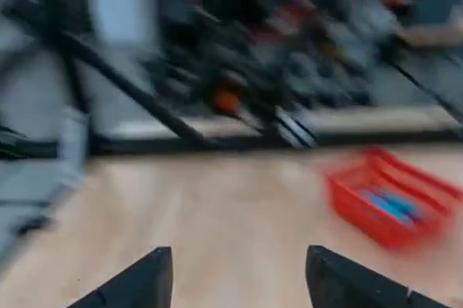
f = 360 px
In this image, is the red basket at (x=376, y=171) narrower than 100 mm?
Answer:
nope
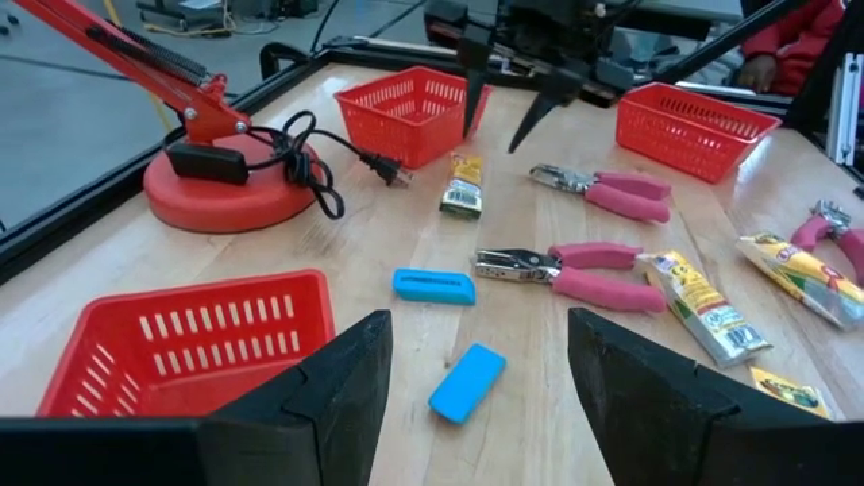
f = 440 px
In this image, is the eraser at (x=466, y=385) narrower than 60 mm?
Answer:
yep
